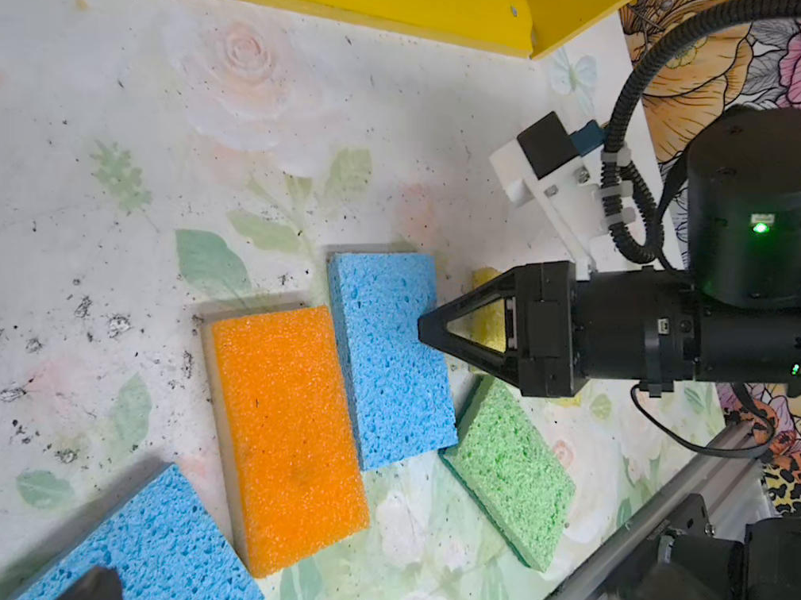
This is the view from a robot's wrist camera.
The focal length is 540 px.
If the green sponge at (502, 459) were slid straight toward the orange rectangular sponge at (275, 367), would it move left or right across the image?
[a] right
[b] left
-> [b] left
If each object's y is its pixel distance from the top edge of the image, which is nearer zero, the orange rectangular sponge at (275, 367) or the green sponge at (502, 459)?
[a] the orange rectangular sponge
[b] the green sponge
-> [a] the orange rectangular sponge
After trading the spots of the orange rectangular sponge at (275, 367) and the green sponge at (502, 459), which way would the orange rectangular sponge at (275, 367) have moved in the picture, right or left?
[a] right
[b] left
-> [a] right
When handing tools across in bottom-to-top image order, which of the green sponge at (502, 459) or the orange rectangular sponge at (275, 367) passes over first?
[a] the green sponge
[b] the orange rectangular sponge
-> [a] the green sponge
